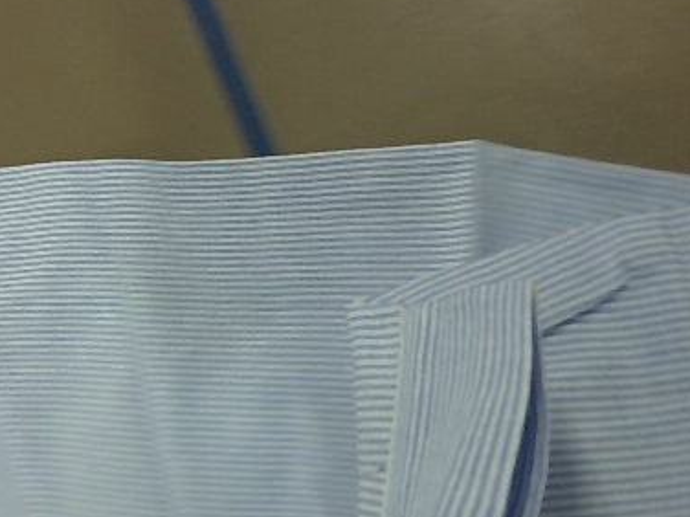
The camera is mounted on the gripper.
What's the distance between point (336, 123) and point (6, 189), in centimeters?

13.1

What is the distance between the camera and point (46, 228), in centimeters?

31.0

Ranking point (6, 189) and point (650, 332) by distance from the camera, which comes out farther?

point (6, 189)

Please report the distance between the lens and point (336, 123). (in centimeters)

28.7

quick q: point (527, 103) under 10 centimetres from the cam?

nope

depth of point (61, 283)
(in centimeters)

30.8

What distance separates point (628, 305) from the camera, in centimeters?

23.2

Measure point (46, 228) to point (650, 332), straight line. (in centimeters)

21.1

